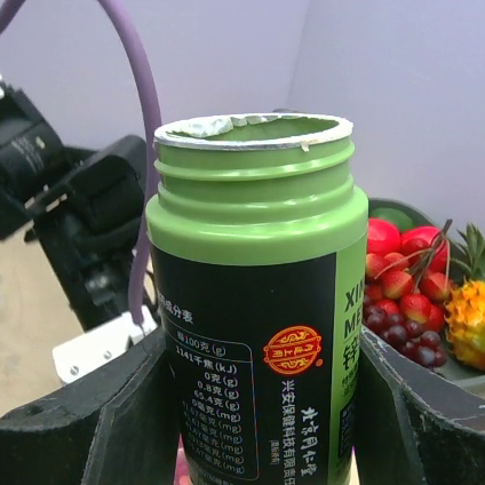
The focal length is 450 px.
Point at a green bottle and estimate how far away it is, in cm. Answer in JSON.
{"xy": [257, 209], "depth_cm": 8.1}
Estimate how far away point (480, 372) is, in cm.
53.7
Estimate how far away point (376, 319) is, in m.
0.516
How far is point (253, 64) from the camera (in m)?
0.881
